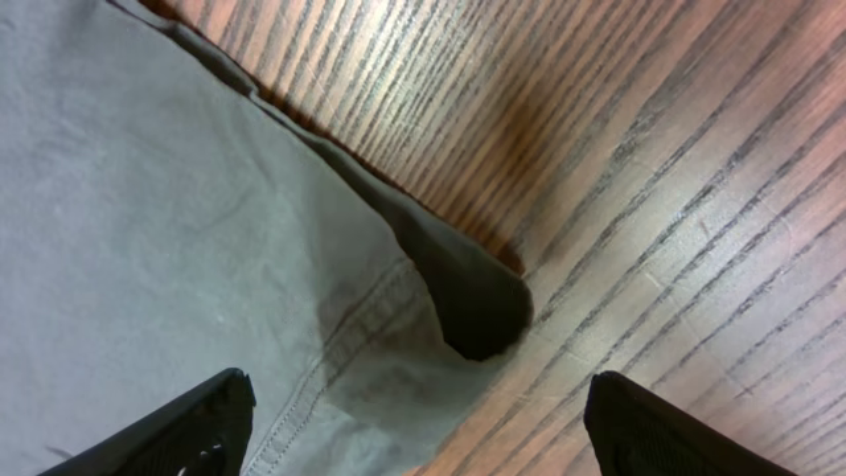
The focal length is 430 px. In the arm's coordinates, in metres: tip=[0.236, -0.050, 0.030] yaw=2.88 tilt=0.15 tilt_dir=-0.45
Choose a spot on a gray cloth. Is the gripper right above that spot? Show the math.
Gray cloth: at (213, 250)
Spot straight below the gripper: (435, 314)
Offset right in the image ≈ -0.072 m
Offset up in the image ≈ 0.012 m
Image right, in the arm's axes = (cos(yaw), sin(yaw)) = (cos(2.88), sin(2.88)) = (-0.966, 0.259)
Image up, in the arm's axes = (-sin(yaw), cos(yaw)) = (-0.259, -0.966)
Move = offset right * image right + offset up * image up = -0.072 * (-0.966, 0.259) + 0.012 * (-0.259, -0.966) = (0.066, -0.030) m
Goal = tip + move = (0.236, -0.050) + (0.066, -0.030) = (0.302, -0.080) m
Length of the move = sqrt(0.066^2 + (-0.030)^2) = 0.072 m
Lined up (within 0.02 m)? 0.072 >= 0.02, so no
